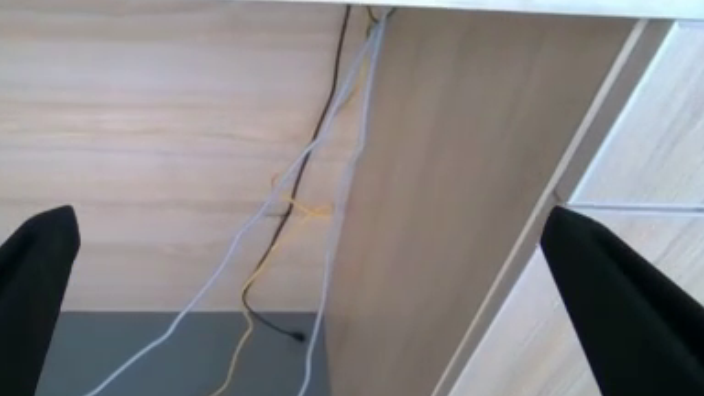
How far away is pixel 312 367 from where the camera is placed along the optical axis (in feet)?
3.892

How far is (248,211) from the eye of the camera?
3.472 feet

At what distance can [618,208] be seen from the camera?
40.8cm

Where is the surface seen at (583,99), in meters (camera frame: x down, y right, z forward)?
(-0.057, 0.136, 0.395)

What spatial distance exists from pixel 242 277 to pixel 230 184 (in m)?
0.240

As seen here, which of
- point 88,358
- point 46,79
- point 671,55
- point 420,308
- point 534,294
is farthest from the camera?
point 88,358

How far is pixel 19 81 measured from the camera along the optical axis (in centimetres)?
84.2

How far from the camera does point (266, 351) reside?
3.922 feet

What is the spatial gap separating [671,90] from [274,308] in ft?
3.260

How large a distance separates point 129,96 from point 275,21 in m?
0.240

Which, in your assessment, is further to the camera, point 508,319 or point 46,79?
point 46,79

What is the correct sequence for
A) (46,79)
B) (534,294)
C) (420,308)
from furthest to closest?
(46,79), (420,308), (534,294)

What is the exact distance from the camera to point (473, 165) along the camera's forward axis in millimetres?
562

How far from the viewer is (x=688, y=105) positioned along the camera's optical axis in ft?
1.166

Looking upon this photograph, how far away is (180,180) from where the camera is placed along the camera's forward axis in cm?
99.7

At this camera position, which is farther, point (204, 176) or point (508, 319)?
point (204, 176)

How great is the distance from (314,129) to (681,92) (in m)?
0.648

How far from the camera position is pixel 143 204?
1.021 metres

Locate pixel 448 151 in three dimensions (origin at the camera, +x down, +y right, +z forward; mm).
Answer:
(-44, 92, 627)

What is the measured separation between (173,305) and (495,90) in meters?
0.884

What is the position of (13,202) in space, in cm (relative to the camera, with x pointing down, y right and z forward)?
(0.6, -56.9, 99.1)

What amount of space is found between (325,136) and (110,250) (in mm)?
456

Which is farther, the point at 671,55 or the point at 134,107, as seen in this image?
the point at 134,107
